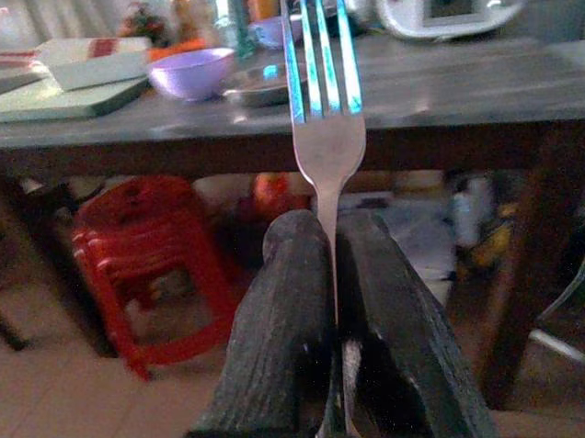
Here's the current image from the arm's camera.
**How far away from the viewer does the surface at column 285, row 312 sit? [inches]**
Depth: 2.4 inches.

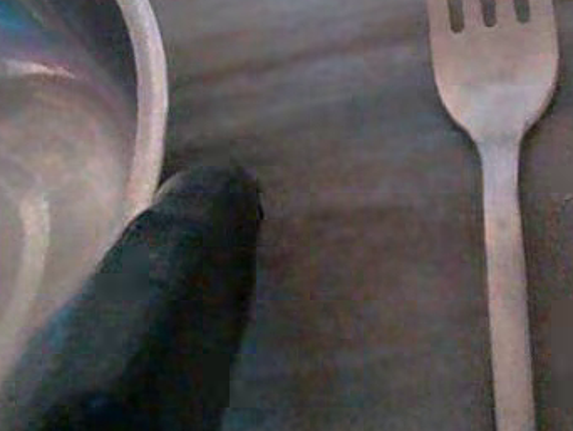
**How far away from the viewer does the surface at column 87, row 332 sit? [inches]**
Depth: 2.6 inches.

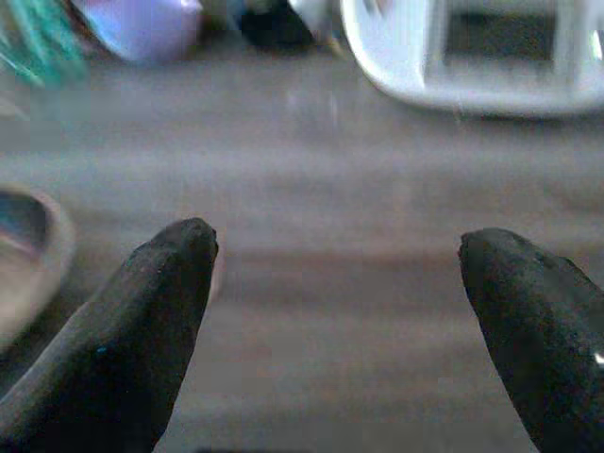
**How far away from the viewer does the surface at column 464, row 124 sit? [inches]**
Depth: 12.7 inches.

